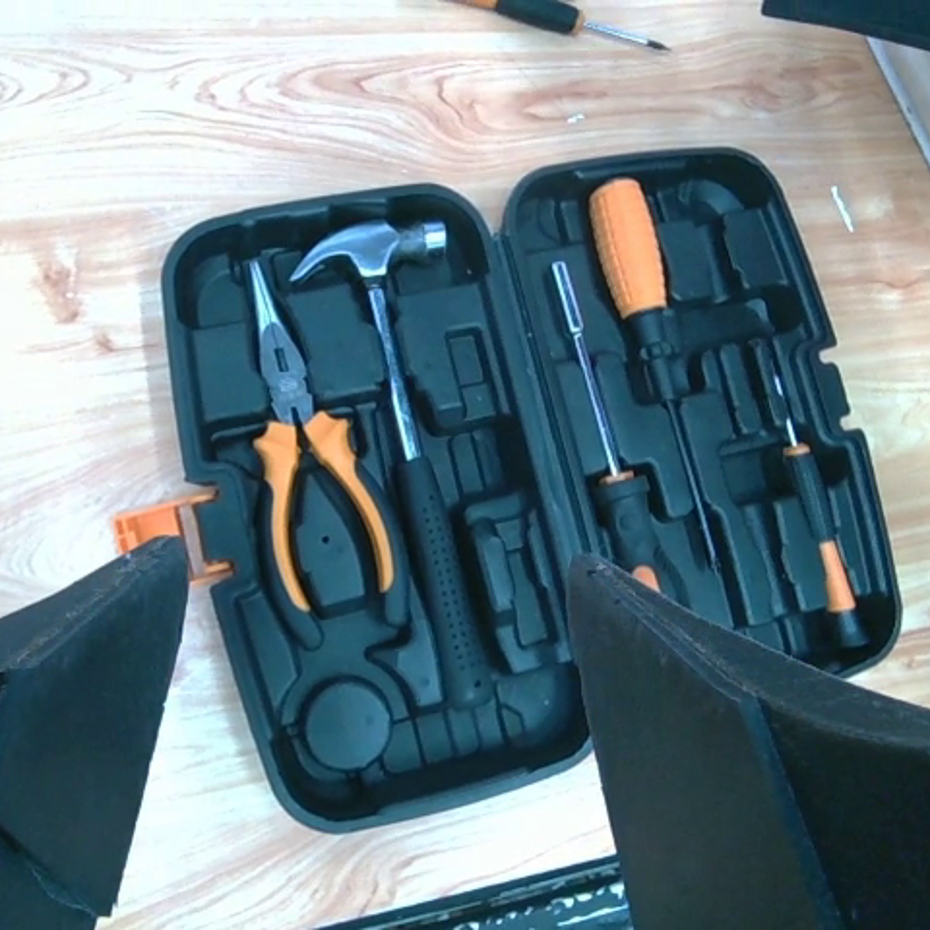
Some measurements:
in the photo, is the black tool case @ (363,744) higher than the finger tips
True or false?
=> False.
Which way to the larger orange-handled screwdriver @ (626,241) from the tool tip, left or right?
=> Right.
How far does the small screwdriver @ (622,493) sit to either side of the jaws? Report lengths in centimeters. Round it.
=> 10 centimeters right.
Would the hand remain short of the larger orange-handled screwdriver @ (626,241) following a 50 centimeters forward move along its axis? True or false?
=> False.
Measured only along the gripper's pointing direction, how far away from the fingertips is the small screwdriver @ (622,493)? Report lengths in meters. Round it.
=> Roughly 0.12 meters.
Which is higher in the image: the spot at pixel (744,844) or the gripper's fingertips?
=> The gripper's fingertips.
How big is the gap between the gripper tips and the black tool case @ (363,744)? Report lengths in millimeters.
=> Roughly 182 millimeters.
